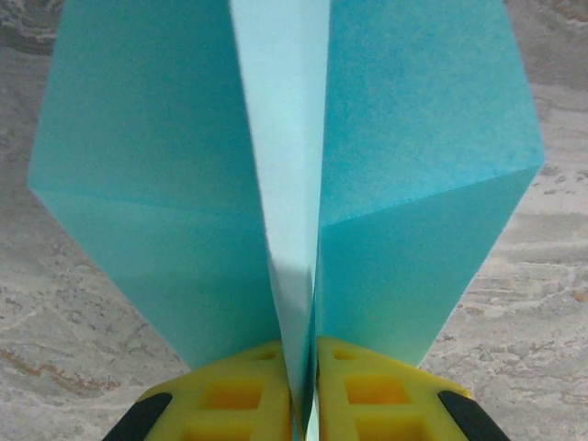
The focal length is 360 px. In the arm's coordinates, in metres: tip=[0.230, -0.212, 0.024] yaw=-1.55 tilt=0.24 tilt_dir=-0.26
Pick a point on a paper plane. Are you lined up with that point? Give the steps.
Paper plane: at (413, 138)
Spot straight below the gripper: (300, 334)
Gap right in the picture ~ 0.025 m
Gap up in the picture ~ 0.054 m
Picture right, in the arm's axes = (cos(yaw), sin(yaw)) = (cos(-1.55), sin(-1.55)) = (0.021, -1.000)
Picture up, in the arm's axes = (-sin(yaw), cos(yaw)) = (1.000, 0.021)
Move = gap right * picture right + gap up * picture up = 0.025 * (0.021, -1.000) + 0.054 * (1.000, 0.021) = (0.055, -0.024) m
New position = tip + move = (0.230, -0.212) + (0.055, -0.024) = (0.285, -0.236) m
Length of the move = sqrt(0.055**2 + (-0.024)**2) = 0.060 m
Lined up (within 0.02 m)? 0.060 >= 0.02, so no
